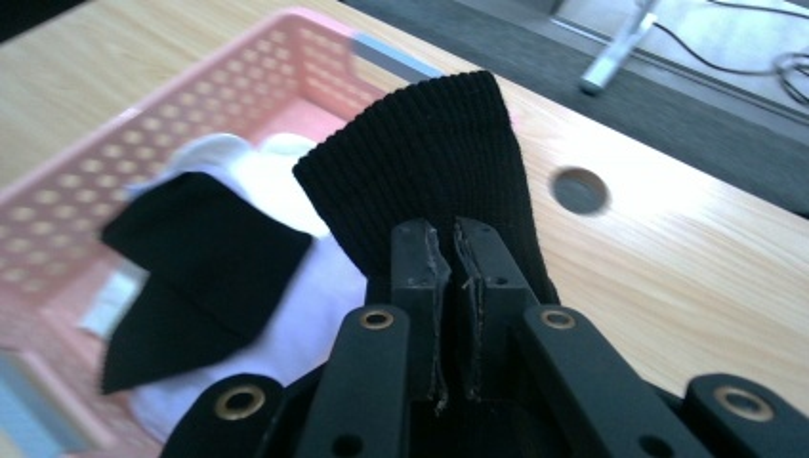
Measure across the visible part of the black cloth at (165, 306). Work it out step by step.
Real span ≈ 14.2 cm
Edge pixels: (115, 390), (234, 194)
Span in pixels = √((234 - 115)² + (390 - 194)²) = 229 px
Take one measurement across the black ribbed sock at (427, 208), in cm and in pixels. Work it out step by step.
Real span ≈ 5.6 cm
Edge pixels: (334, 232), (526, 183)
Span in pixels = √((526 - 334)² + (232 - 183)²) = 198 px
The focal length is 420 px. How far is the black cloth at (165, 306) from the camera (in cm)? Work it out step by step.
Distance = focal length × real span / span in pixels = 420 × 14.2 / 229 = 26.0 cm
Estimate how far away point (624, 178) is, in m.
0.350
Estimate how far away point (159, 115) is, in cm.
28.0
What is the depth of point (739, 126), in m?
1.218
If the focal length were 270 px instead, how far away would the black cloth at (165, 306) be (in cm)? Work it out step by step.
Distance = focal length × real span / span in pixels = 270 × 14.2 / 229 = 16.7 cm
